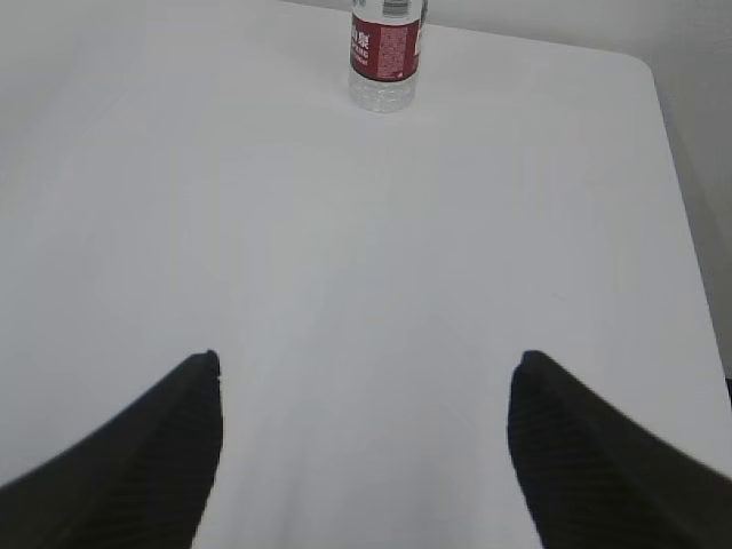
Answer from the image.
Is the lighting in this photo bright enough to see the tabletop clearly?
Yes, the lighting is even and bright enough to see the tabletop clearly.
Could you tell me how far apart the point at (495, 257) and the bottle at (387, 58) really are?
19.5 cm.
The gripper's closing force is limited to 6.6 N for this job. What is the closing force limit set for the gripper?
6.6 N
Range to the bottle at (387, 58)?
47.9 cm.
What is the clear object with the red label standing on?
A white tabletop
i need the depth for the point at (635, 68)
59.8 cm.
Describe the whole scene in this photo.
A mostly empty white tabletop fills the view, with a clear bottle with a red label standing near its far edge and cut off by the top of the photo. Two dark gripper fingers reach in from the lower left and lower right corners.
